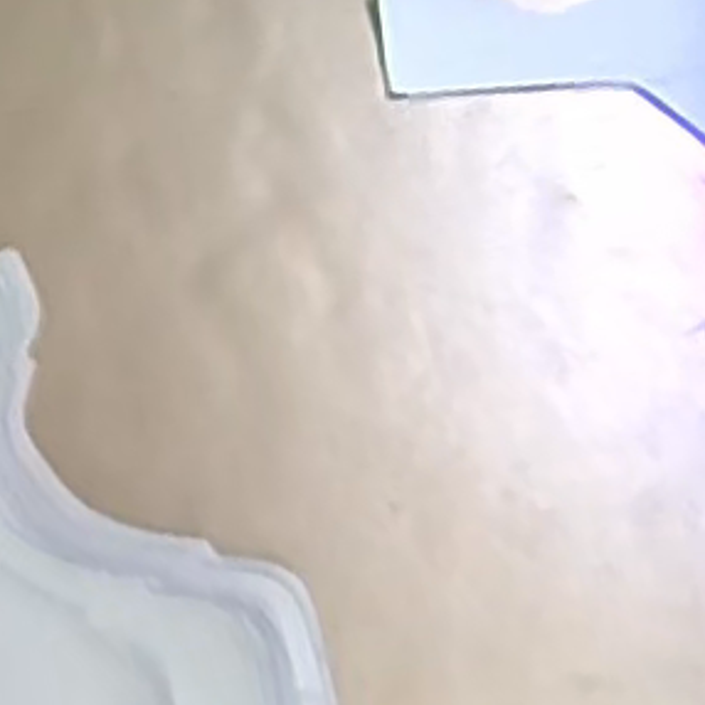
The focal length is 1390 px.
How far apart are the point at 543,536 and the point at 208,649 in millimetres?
90

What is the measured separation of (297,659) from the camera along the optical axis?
13.07 inches

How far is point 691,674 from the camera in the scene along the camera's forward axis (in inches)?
13.79

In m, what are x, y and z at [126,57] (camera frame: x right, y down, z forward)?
(-0.061, -0.080, 0.370)

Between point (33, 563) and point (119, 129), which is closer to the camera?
point (33, 563)

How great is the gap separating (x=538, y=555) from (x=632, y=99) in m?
0.123

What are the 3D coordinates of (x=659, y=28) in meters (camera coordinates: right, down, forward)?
(0.084, -0.089, 0.376)

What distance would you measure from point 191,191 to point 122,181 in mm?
19

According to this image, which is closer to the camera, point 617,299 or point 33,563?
point 33,563

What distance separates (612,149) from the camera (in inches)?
14.58

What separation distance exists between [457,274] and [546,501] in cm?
6.2

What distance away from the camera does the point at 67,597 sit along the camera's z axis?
319mm

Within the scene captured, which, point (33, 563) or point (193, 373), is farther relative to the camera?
point (193, 373)

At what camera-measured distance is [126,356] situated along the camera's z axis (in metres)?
0.351

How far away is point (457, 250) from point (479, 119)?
0.121 ft

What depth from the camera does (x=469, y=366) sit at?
1.181ft

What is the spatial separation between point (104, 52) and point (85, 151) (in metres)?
0.028

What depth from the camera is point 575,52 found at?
374 mm

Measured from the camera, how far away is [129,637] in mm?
318

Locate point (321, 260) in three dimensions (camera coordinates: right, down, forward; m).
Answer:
(-0.008, -0.024, 0.363)

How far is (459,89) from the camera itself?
371 millimetres
